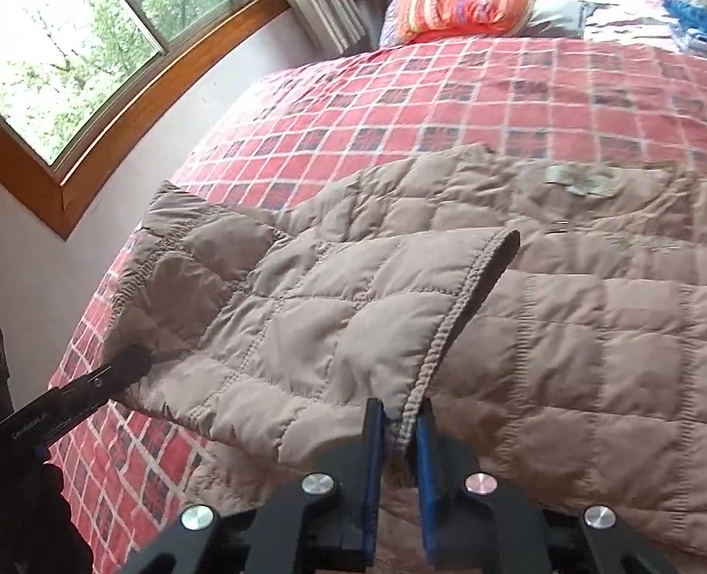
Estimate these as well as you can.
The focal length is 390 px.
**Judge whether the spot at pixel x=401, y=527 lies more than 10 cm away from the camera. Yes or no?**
yes

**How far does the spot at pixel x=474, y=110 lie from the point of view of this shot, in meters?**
around 0.42 m

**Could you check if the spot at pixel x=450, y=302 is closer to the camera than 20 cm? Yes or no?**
yes

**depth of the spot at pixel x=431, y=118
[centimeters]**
around 44 cm

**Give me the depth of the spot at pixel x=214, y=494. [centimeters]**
around 27 cm

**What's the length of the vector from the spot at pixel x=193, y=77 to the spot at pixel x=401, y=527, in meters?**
around 1.72 m

